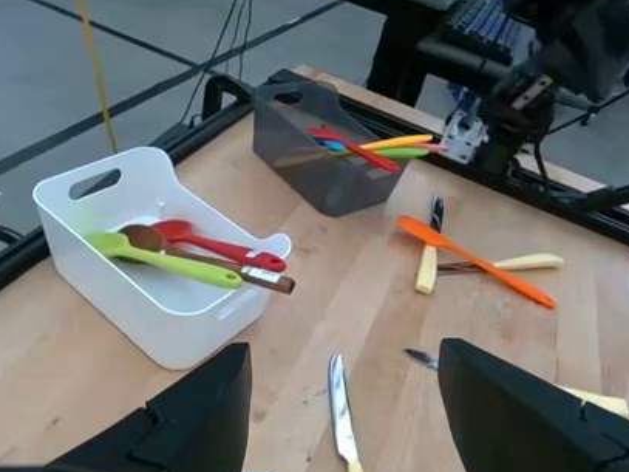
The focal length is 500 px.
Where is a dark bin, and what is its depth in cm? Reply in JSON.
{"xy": [328, 161], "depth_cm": 56.9}
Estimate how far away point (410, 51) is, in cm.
100.8
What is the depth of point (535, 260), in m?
0.614
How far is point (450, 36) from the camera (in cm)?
98.6
